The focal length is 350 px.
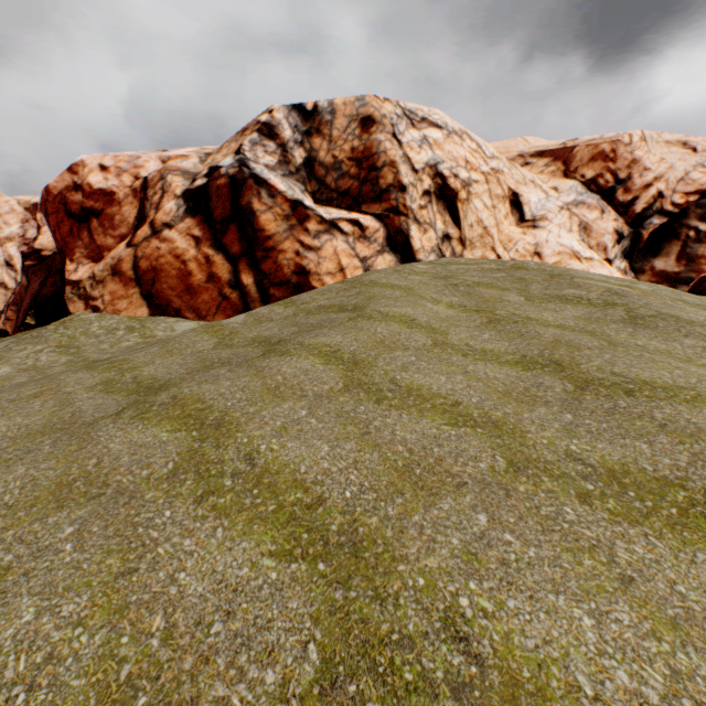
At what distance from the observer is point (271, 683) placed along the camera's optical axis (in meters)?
2.26

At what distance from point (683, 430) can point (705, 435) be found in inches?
8.6

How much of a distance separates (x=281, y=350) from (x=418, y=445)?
194 inches

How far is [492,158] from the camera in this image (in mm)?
25062

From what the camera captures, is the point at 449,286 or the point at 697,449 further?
the point at 449,286

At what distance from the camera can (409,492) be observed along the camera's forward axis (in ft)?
13.1

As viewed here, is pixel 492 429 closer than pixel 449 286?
Yes

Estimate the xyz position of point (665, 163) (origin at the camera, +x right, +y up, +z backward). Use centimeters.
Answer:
(2633, 1593, -2972)

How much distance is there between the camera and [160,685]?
2.32 m

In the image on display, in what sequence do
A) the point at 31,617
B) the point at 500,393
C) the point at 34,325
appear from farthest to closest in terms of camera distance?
the point at 34,325
the point at 500,393
the point at 31,617

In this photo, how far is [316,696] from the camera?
2158 mm

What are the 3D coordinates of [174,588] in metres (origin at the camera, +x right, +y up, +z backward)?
(-1.49, -1.97, -2.96)

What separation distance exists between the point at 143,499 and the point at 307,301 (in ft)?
35.4

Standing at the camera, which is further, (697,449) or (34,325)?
(34,325)

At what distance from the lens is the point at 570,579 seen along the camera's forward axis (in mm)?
2941

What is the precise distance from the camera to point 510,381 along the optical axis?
6.94 metres

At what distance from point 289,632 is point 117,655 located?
1.20m

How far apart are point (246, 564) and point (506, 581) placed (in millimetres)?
2234

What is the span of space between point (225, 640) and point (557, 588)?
8.56ft

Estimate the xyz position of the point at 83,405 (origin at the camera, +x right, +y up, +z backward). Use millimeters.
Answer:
(-5739, -1115, -7512)

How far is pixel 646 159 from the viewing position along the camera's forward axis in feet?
97.3

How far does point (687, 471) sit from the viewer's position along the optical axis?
418 cm

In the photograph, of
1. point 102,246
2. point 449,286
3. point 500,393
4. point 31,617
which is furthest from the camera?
point 102,246
